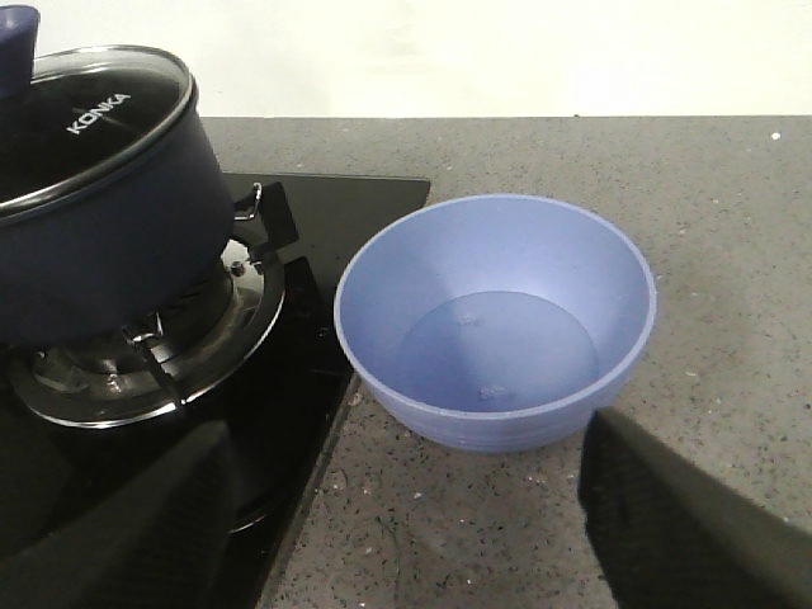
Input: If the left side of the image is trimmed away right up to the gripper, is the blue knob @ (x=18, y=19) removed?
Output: yes
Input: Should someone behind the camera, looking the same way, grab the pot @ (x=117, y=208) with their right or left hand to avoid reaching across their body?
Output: left
